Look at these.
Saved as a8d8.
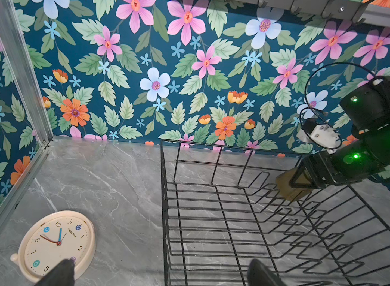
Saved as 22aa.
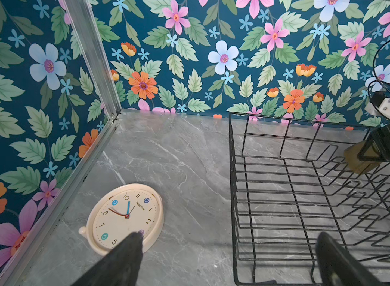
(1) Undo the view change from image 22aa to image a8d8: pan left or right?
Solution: left
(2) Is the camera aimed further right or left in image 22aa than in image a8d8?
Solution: left
